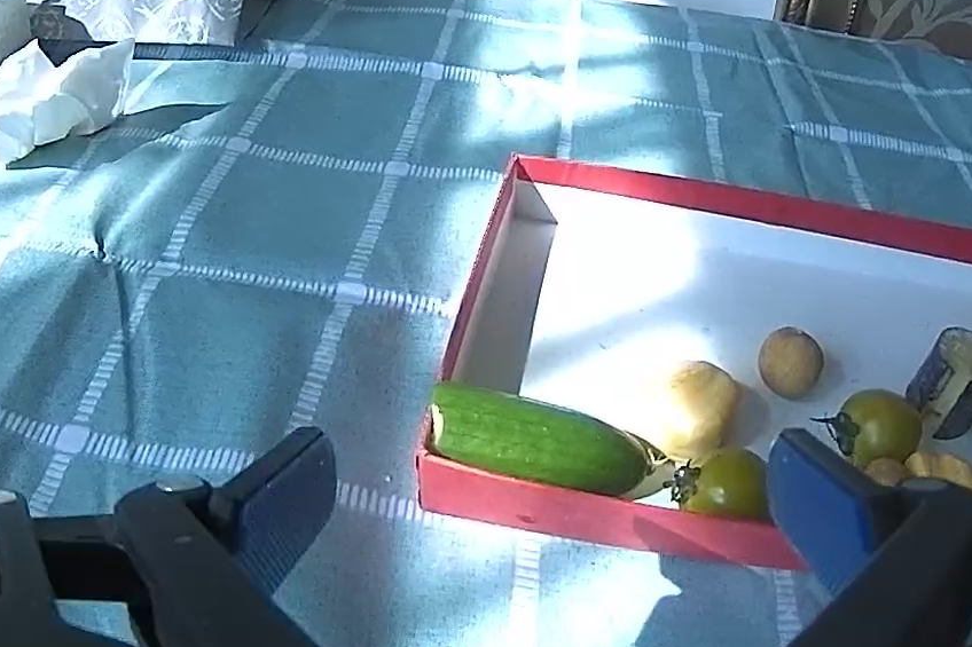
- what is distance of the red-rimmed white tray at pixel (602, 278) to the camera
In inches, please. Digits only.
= 15.5
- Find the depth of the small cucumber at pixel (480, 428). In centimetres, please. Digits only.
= 27.6
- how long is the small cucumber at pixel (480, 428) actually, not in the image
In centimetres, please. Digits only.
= 8.1
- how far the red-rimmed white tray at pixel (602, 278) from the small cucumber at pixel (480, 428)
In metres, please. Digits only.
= 0.134
